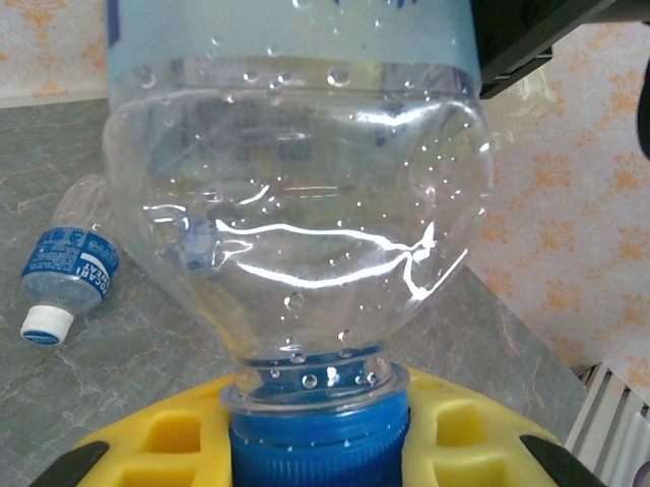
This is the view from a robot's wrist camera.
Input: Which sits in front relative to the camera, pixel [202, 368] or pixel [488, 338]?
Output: pixel [202, 368]
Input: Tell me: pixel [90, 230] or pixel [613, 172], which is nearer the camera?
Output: pixel [90, 230]
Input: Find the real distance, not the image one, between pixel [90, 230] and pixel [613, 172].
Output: 59 centimeters
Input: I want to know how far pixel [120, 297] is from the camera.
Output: 38 centimeters
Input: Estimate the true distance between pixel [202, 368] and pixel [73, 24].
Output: 45 centimeters
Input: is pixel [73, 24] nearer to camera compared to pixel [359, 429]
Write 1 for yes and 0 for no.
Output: 0
